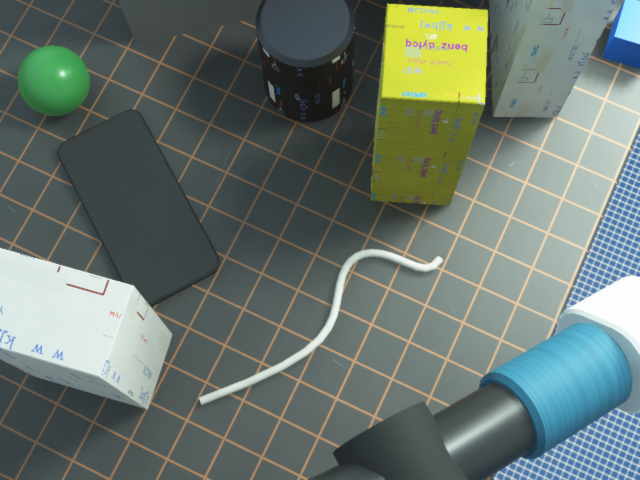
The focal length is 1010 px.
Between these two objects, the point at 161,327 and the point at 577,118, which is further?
the point at 577,118

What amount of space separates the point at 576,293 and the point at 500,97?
2.694 ft

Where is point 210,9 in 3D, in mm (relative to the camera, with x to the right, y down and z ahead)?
(-91, -191, 839)

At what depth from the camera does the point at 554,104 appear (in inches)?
32.07

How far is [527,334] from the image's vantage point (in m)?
0.789

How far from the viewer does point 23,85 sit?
31.71 inches

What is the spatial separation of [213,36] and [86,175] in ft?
0.533

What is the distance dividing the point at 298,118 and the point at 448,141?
0.593 ft

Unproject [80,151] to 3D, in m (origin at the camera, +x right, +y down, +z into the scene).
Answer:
(-0.196, -0.073, 0.829)

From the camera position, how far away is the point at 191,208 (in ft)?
2.673

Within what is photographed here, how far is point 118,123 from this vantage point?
836 mm

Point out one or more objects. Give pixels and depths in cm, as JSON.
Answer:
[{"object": "ball", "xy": [53, 80], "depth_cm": 79.8}]

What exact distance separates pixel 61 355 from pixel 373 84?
36.5cm

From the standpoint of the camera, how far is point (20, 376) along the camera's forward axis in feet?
2.578

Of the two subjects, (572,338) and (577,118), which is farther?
(577,118)

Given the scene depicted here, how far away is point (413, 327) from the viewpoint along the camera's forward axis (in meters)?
0.792

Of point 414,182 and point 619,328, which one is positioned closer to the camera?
point 619,328

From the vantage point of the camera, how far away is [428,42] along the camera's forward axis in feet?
2.098
